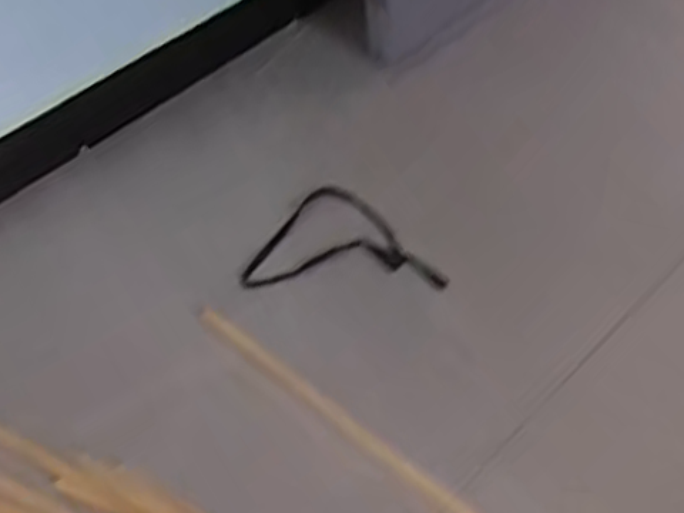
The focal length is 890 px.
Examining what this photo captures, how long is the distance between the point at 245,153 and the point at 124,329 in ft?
1.154

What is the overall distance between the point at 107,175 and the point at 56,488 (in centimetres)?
53.8

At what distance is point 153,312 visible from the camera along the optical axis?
144.5cm

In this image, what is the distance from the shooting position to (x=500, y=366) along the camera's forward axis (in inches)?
42.39

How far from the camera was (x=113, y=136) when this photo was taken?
149.5 centimetres

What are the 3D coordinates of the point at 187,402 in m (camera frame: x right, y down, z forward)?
(-0.172, 0.163, 0.992)

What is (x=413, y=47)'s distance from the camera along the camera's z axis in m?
1.552

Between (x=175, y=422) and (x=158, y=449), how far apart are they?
1.40 inches

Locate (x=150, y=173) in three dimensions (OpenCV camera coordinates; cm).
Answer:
(-30.5, -13.3, 141.6)

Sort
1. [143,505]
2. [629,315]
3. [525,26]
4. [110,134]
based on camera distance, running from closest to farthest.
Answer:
[143,505] → [629,315] → [110,134] → [525,26]

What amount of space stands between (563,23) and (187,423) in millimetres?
1139

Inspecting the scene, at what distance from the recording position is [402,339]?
3.693ft

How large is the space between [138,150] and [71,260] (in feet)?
0.664

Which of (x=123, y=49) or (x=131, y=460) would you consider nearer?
(x=131, y=460)

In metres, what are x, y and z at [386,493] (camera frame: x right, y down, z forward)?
(0.048, 0.251, 0.945)

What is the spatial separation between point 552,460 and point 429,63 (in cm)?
81.5

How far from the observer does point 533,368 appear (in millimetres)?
1069

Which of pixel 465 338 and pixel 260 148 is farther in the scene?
pixel 260 148

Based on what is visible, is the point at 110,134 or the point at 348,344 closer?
the point at 348,344

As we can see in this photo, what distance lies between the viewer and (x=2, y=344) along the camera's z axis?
4.662 ft

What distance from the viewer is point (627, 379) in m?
1.050

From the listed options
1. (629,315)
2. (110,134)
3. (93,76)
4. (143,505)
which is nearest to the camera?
(143,505)

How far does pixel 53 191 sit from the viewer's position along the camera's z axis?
1388mm
